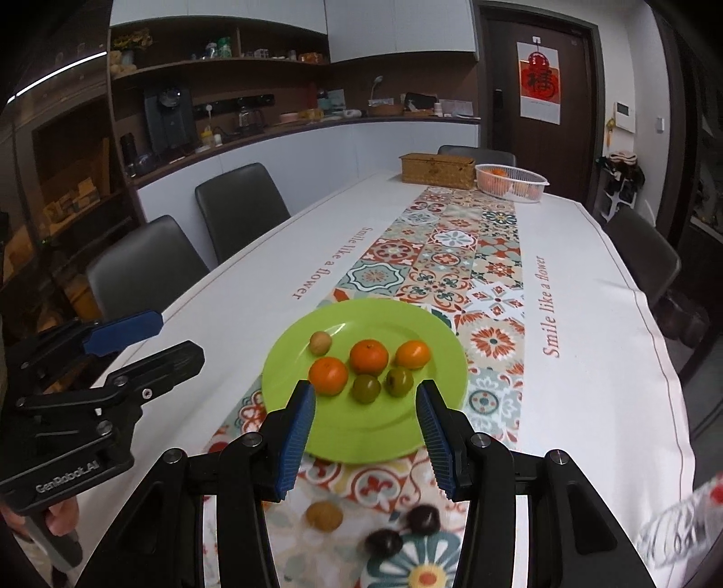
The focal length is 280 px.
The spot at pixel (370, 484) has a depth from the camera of 0.208 m.
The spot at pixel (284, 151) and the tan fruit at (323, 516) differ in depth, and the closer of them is the tan fruit at (323, 516).
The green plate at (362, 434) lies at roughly 0.236 m from the camera.
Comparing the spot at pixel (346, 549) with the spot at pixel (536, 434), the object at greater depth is the spot at pixel (536, 434).
